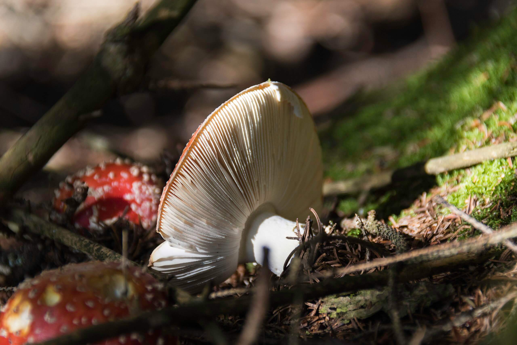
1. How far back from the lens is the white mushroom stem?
258 mm
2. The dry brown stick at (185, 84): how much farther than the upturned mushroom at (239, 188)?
49 mm
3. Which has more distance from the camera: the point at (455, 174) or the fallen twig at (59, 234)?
The point at (455, 174)
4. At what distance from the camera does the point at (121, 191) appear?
283 mm
